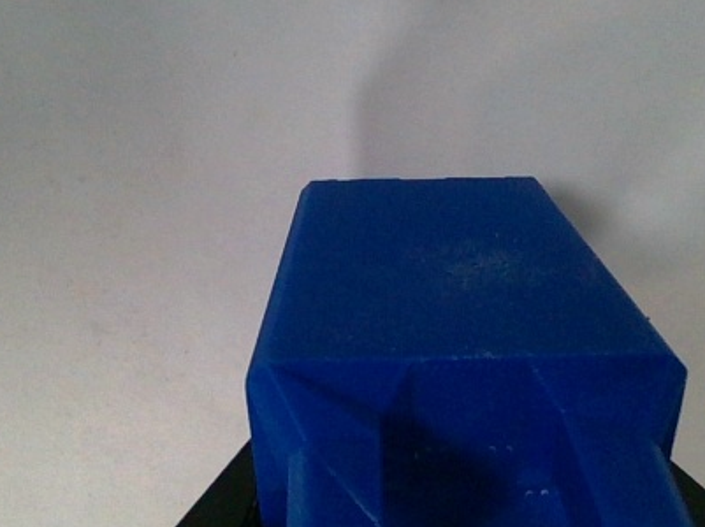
Point column 134, row 143 nearer to the lens than point column 482, row 345?
=> No
Is it point column 250, row 148 or point column 505, row 506 that's farther from the camera?
=> Point column 250, row 148
Measure how far point column 336, row 359 and point column 352, row 431 are from each other. (Unit: cm)
=> ~0.8 cm
I'm checking: point column 62, row 403 further than 30 cm from the camera?
=> No
What's the distance to point column 352, row 431 from the camera position? (Unit: cm)
=> ~7.1 cm
Tell me how far into the scene point column 336, row 359 sits, measured from the camera. (Unit: cm)
=> ~7.1 cm
